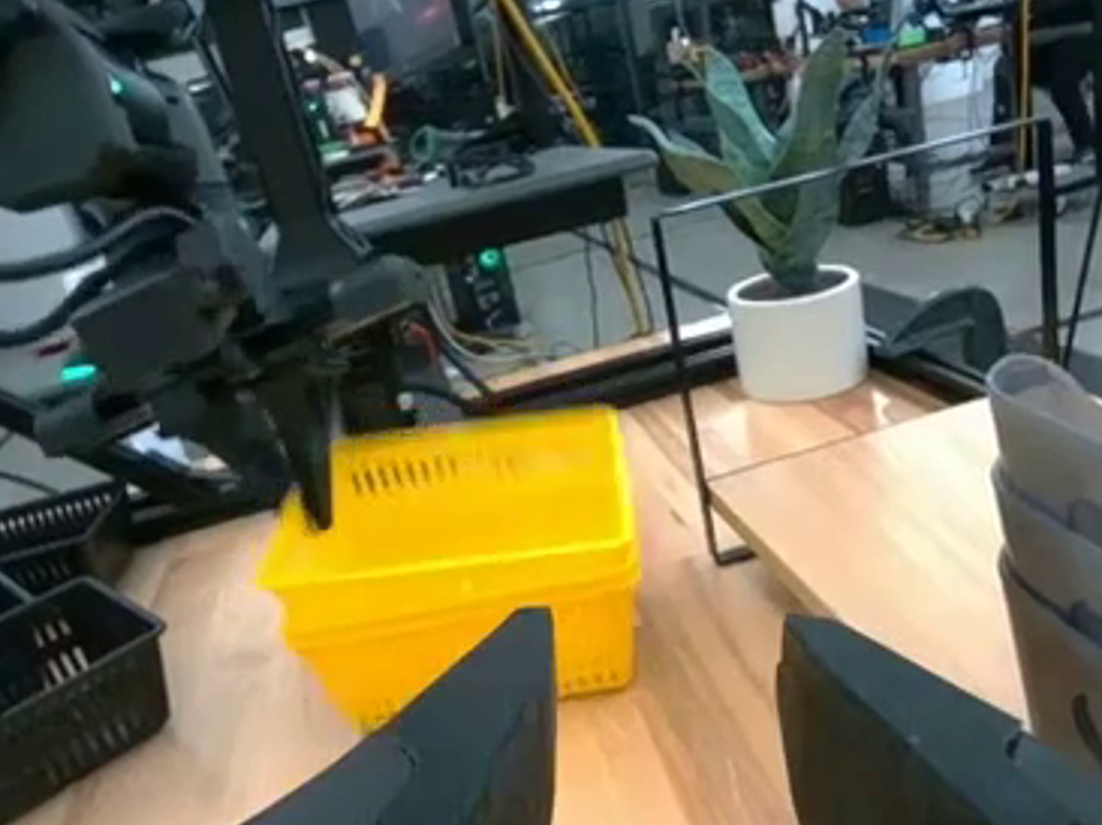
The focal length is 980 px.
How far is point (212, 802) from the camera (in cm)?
41.1
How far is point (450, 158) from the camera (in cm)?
131.3
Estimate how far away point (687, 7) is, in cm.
403.8
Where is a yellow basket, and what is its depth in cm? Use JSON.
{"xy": [483, 504], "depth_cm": 49.8}
